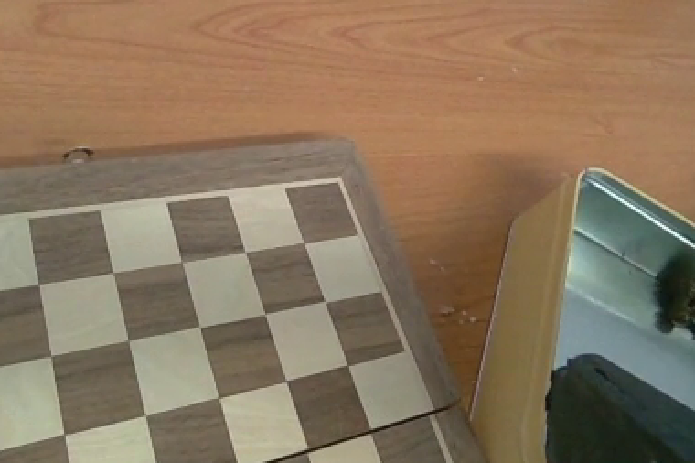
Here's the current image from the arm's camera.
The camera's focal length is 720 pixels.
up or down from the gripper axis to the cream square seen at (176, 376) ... down
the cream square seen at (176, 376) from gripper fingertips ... 20.3 cm
